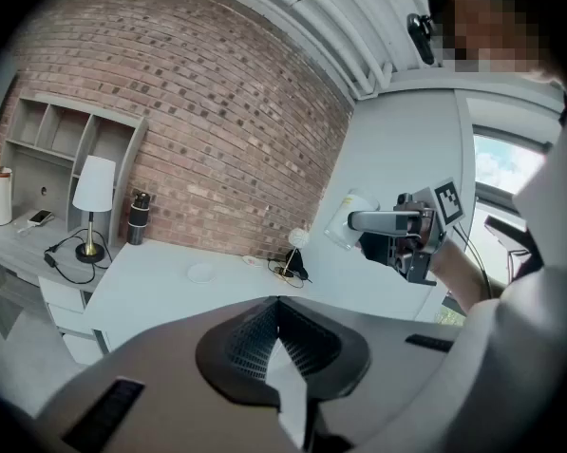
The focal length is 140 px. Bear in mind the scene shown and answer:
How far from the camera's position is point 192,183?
68.9 centimetres

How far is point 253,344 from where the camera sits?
0.236ft

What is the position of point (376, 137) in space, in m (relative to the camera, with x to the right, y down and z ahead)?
(0.858, -0.816, 1.070)

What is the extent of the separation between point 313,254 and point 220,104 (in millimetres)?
1310

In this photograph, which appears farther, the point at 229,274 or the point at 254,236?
the point at 254,236

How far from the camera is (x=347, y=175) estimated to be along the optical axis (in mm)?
1223

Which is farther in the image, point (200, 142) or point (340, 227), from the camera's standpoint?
point (200, 142)

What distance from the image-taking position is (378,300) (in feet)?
2.670

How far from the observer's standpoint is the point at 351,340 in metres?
0.051

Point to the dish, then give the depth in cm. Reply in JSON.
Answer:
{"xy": [199, 272], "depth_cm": 59.2}

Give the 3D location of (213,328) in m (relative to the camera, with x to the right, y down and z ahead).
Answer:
(-0.035, 0.052, 0.059)

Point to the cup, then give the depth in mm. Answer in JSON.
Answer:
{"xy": [340, 225], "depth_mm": 200}

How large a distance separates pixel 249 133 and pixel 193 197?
1.678 ft

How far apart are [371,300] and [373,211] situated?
3.251 ft

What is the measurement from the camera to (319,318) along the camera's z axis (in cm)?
7.3

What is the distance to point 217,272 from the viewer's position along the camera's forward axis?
67.5 cm

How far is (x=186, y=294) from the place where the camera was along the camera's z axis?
1.417 ft

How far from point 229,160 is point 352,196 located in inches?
30.93

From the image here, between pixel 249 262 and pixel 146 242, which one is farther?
pixel 249 262
